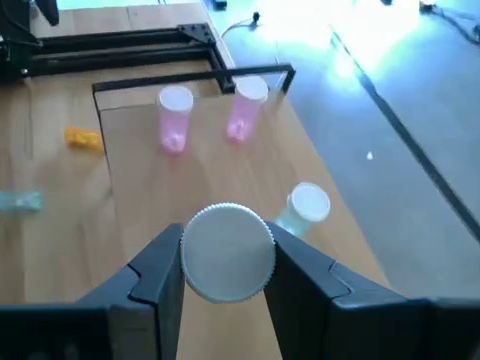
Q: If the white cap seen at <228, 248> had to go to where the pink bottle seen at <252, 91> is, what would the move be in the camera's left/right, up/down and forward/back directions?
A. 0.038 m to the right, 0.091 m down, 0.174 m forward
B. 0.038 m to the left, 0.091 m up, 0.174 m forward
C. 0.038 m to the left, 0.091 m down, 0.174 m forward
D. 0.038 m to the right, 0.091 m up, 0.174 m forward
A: D
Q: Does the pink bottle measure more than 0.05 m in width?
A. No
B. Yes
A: A
